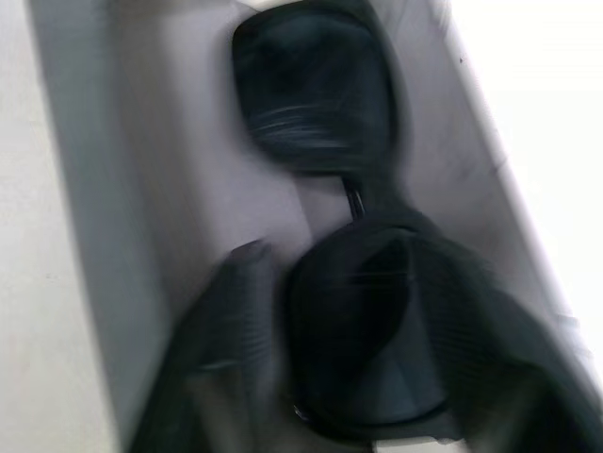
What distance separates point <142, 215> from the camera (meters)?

Maybe 0.097 meters.

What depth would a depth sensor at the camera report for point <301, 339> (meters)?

Close to 0.099 meters.

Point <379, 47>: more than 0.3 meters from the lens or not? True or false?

false

